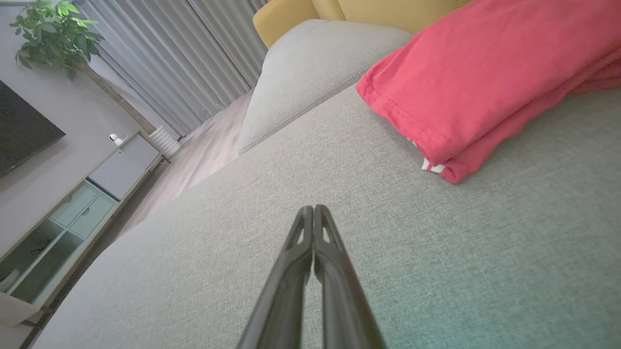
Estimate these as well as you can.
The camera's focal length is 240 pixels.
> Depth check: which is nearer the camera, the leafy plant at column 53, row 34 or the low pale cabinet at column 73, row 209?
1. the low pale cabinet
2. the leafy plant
1
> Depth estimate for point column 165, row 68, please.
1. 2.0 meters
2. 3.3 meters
2
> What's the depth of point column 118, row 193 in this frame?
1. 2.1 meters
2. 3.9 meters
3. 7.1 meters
1
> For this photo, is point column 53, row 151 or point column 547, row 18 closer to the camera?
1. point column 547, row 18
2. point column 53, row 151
1
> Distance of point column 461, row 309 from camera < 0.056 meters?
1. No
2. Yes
1
